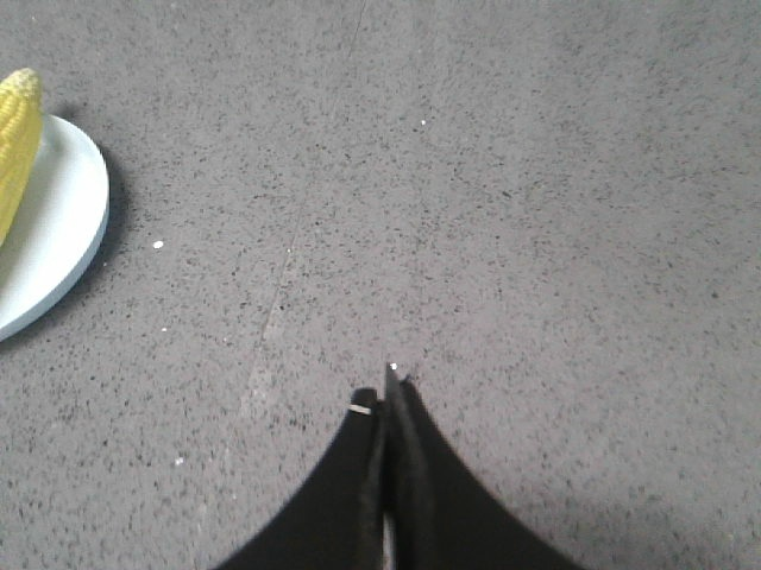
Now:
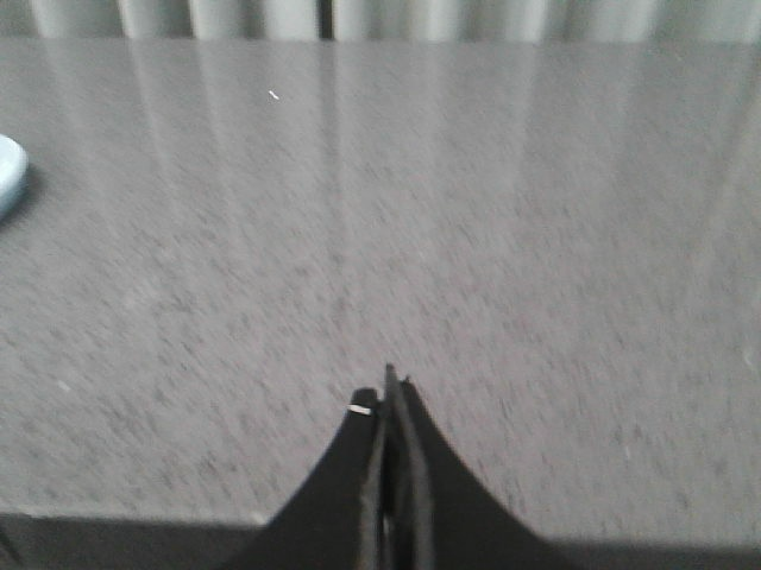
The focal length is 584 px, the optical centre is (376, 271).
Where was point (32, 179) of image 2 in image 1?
[120, 189]
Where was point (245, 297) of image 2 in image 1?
hidden
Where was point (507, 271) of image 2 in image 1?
[636, 402]
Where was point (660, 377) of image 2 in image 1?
out of view
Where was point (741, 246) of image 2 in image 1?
out of view
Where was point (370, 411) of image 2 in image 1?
on the gripper
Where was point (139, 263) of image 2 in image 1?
[248, 350]
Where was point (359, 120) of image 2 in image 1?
[473, 93]
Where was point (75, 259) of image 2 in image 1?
[184, 337]
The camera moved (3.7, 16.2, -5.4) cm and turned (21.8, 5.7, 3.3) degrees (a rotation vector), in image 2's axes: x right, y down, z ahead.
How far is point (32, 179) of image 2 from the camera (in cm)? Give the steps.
Same point in image 1: (120, 189)
Lens distortion: small
Corrected for the turn = (120, 189) rotated by (-21.8, -5.7, -3.3) degrees = (41, 434)
Parallax in y = 434 − 179 = 255 px
Pixels from centre = 434 − 271 = 163 px
Depth = (focal length × move down − pixels from centre × move ahead) / parallax = (584 × 16.2 − 163 × (-5.4)) / 255 = (9460.8 − (-880.2)) / 255 = 10341 / 255 = 40.6 cm
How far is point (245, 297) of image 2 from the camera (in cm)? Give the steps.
Same point in image 1: hidden, so can't triangulate
Depth by eye ≈ 29.4 cm
